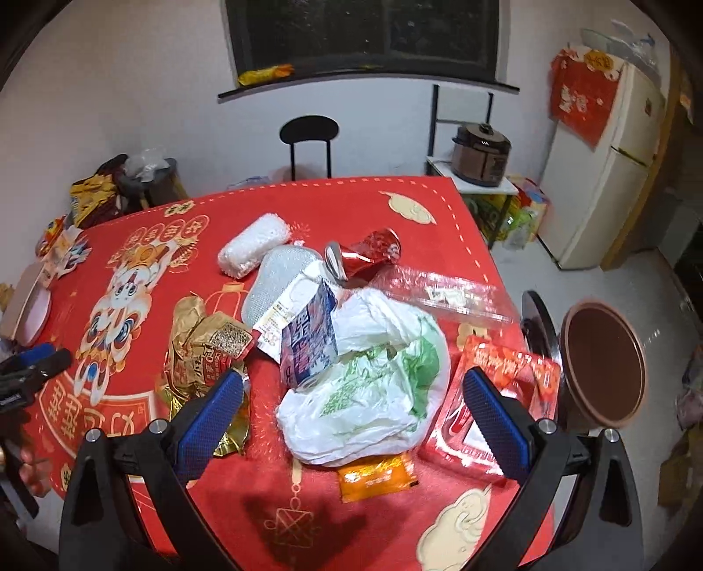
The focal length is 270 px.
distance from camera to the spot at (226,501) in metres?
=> 0.210 m
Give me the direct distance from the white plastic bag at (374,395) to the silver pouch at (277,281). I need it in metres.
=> 0.233 m
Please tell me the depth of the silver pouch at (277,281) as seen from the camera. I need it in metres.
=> 0.375 m
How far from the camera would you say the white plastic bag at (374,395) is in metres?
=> 0.202 m
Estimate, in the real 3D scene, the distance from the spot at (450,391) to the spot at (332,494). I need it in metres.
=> 0.162 m
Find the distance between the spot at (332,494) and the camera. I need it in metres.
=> 0.220 m
